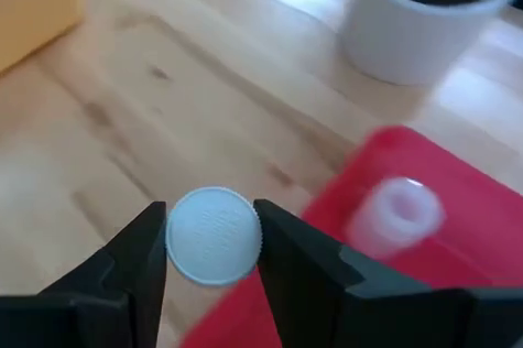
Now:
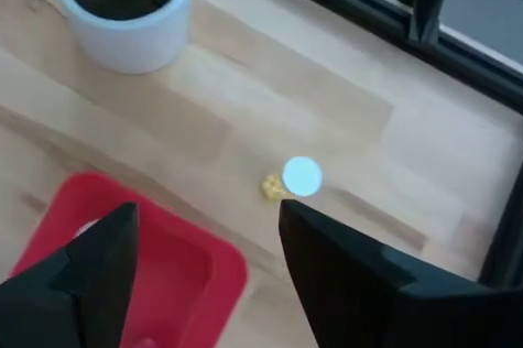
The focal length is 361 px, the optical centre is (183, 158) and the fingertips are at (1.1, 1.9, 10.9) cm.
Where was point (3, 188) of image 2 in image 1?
[250, 157]
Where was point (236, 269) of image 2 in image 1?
out of view
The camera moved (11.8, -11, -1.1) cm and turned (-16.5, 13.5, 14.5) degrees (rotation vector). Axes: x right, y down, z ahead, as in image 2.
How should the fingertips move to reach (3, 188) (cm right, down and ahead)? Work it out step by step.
In image 1: (250, 157)
Lens distortion: small
Corrected for the turn = (250, 157) rotated by (16.5, -13.5, -14.5) degrees = (150, 45)
Parallax in x = 150 - 3 = 147 px
Pixels from centre = 150 - 183 = -33 px
Depth = (focal length * move right - pixels from centre * move ahead) / parallax = (361 * 11.8 - (-33) * (-1.1)) / 147 = (4259.8 - 36.3) / 147 = 4223.5 / 147 = 28.7 cm
Right of the camera = (x - centre x) * depth / focal length = (3 - 183) * 28.7 / 361 = -14.3 cm
Down from the camera = (y - centre y) * depth / focal length = (188 - 158) * 28.7 / 361 = 2.4 cm
From the fingertips = (right, down, depth) - fingertips = (-14.3, 2.4, 28.7) - (1.1, 1.9, 10.9) = (-15.4, 0.5, 17.8) cm
Between the fingers? no
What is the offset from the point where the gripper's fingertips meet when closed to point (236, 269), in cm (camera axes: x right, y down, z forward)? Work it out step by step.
In image 1: out of view, so can't triangulate
Depth by eye ≈ 21.5 cm
Right of the camera = (x - centre x) * depth / focal length = (236 - 183) * 21.5 / 361 = 3.2 cm
Down from the camera = (y - centre y) * depth / focal length = (269 - 158) * 21.5 / 361 = 6.6 cm
From the fingertips = (right, down, depth) - fingertips = (3.2, 6.6, 21.5) - (1.1, 1.9, 10.9) = (2.1, 4.7, 10.6) cm
Between the fingers? no
